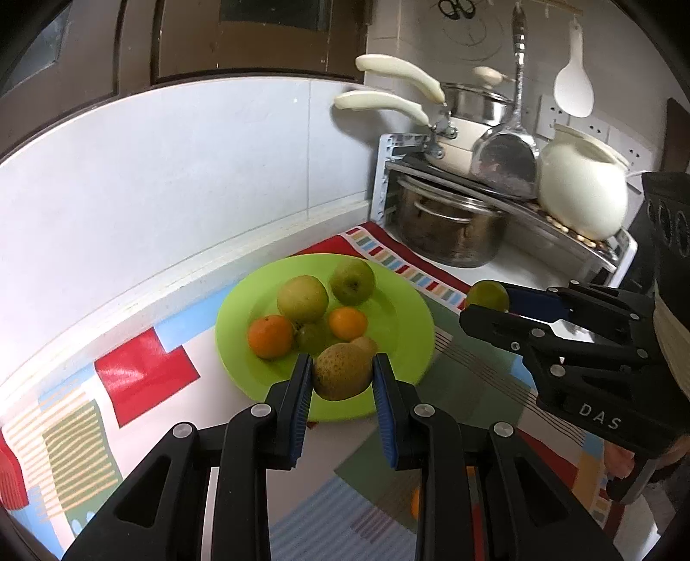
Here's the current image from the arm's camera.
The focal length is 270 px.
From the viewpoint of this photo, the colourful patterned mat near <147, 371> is 203 mm away.
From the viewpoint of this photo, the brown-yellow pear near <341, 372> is 106 mm away.
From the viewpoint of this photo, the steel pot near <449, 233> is 347 mm away.
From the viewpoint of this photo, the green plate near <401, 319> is 275 mm away.
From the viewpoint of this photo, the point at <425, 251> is 389 mm away.
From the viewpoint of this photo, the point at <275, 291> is 296 mm away.
